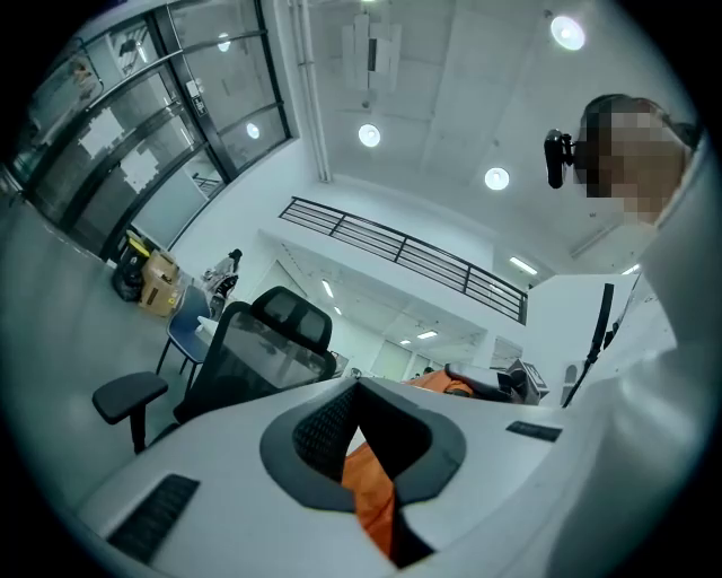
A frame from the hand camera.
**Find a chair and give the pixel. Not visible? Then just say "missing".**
(x=265, y=350)

